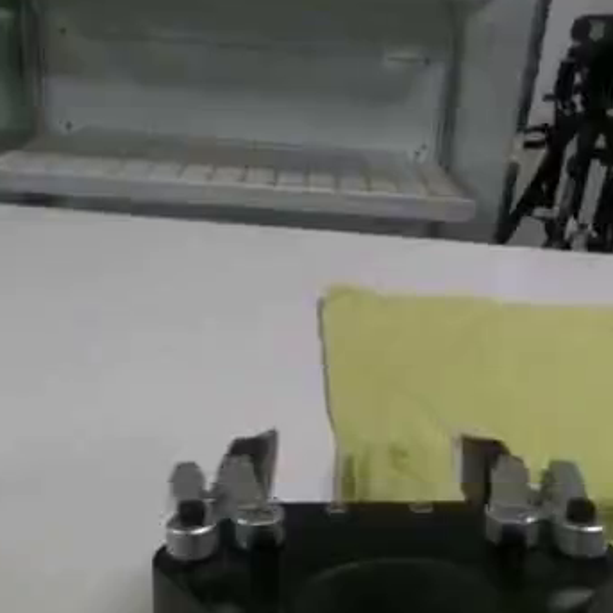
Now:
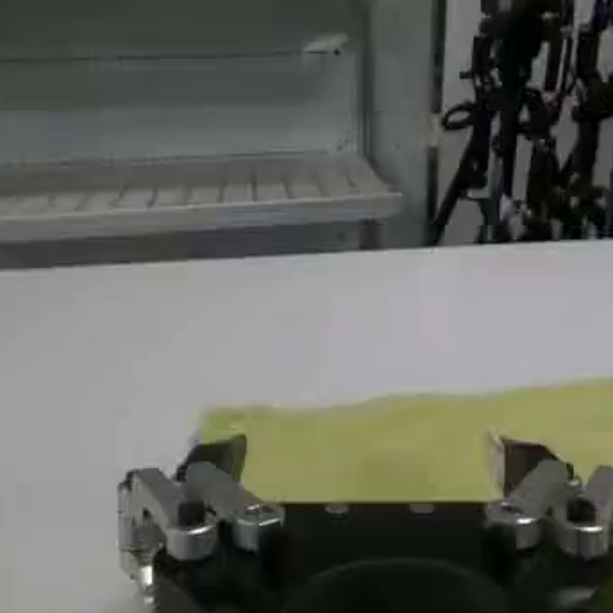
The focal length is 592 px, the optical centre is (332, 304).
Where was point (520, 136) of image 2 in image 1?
[595, 161]
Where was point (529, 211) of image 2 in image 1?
[595, 233]
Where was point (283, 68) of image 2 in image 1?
[375, 71]
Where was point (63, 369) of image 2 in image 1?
[198, 297]
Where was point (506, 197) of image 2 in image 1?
[573, 219]
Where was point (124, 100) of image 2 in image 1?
[224, 84]
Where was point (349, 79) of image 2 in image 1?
[435, 89]
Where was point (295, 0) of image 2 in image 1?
[396, 9]
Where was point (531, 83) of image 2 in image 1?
[612, 111]
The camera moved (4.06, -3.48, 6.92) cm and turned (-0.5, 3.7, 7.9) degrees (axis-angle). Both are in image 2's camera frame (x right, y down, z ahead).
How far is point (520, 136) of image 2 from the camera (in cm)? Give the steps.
In image 1: (595, 161)
Lens distortion: small
Corrected for the turn = (595, 161) rotated by (0.5, -3.7, -7.9) degrees = (529, 128)
Parallax in x = 529 - 520 = 9 px, too small to triangulate
Depth by eye: about 105.8 cm
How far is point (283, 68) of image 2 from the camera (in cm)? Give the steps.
In image 1: (375, 71)
Lens distortion: small
Corrected for the turn = (375, 71) rotated by (0.5, -3.7, -7.9) degrees = (304, 64)
Parallax in x = 304 - 283 = 21 px
Pixels from centre = 304 - 332 = -28 px
Depth = (focal length * move right - pixels from centre * move ahead) / parallax = (592 * 4.06 - (-28) * 6.92) / 21 = (2403.52 - (-193.76)) / 21 = 2597.28 / 21 = 123.7 cm
